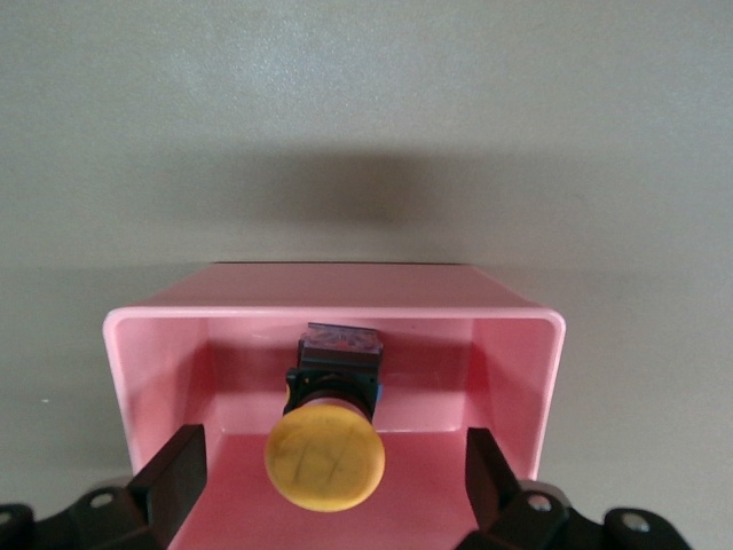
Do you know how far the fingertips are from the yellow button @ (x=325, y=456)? Roughly 24 mm.
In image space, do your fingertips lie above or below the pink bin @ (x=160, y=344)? The fingertips appear below the pink bin @ (x=160, y=344) in the photo.
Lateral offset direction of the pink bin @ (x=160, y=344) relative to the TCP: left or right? Hmm, left.
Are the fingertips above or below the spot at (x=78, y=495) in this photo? The fingertips appear above the spot at (x=78, y=495) in the photo.
